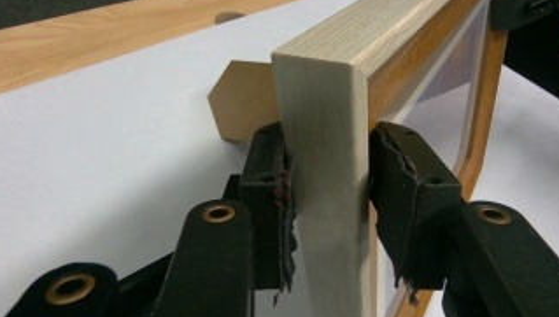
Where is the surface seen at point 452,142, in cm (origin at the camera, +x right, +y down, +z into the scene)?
(10.8, -1.0, 23.2)

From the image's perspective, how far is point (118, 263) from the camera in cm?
22.2

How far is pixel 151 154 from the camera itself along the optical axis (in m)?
0.273

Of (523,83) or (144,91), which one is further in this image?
(523,83)

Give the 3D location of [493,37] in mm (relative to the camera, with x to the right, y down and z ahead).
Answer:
(147, -83, 250)

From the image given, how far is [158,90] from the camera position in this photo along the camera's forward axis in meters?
0.315

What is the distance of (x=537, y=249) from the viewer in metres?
0.059

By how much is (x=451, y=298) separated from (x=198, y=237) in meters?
0.047

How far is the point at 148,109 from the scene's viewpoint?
0.981 feet

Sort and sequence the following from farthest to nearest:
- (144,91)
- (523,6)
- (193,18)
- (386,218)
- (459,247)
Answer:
(193,18), (144,91), (523,6), (386,218), (459,247)

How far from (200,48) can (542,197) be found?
35.2 cm

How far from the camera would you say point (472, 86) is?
23.6 cm

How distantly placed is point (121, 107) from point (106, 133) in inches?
1.13

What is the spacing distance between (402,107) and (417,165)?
0.048 m

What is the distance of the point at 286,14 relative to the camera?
0.441 m

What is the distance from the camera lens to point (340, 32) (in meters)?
0.092

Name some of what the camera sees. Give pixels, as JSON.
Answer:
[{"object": "wooden easel prop", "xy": [242, 102]}]

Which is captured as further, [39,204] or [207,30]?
[207,30]
